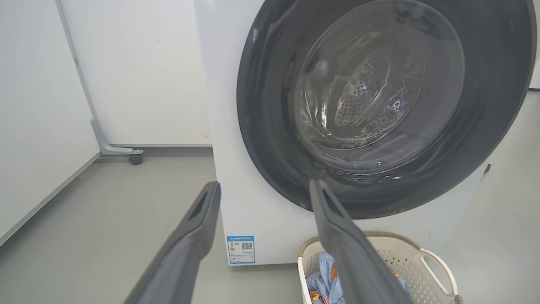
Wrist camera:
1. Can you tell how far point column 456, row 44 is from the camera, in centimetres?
About 37.8 centimetres.
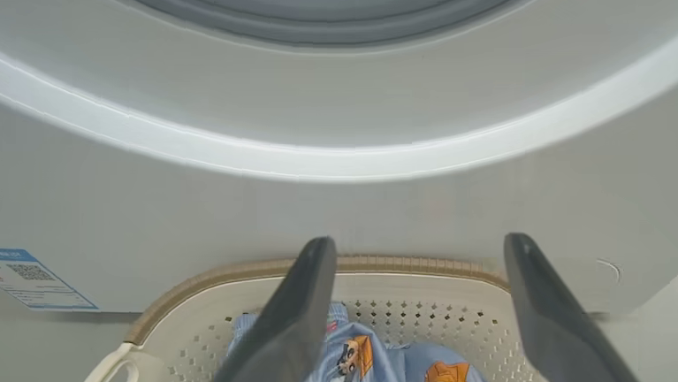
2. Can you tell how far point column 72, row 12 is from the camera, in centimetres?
About 21.0 centimetres.
